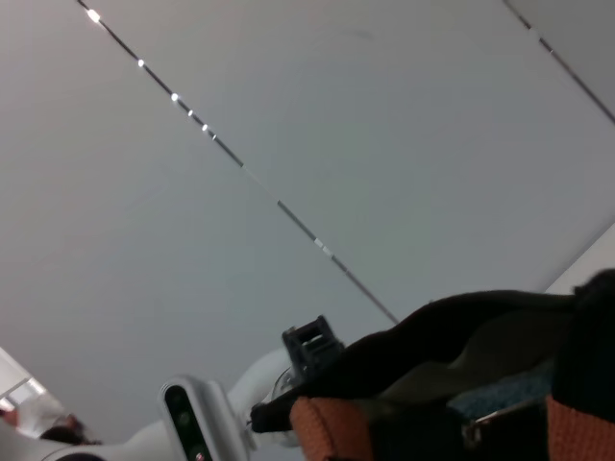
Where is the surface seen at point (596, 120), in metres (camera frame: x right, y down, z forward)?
(0.381, -0.151, 0.794)

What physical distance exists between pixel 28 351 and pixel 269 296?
0.33 meters

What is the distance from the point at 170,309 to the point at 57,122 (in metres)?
0.29

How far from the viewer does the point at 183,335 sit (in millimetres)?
794

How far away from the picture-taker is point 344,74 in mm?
780

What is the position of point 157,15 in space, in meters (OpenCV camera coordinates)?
(-0.205, -0.283, 0.766)

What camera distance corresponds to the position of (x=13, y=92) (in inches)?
29.97

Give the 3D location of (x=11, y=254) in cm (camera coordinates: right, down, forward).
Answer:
(-40.0, 3.0, 77.5)

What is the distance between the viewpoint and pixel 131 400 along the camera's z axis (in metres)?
0.80

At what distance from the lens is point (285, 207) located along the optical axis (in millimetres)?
791

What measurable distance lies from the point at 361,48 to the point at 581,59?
28.2 centimetres

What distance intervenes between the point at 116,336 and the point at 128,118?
0.29 metres

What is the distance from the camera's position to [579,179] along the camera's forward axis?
0.80 m

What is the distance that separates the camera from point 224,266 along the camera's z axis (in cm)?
79.1

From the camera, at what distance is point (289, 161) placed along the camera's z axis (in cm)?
78.7

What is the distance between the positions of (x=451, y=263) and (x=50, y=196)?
1.788ft

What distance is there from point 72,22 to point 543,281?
2.352ft

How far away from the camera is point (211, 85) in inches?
30.54
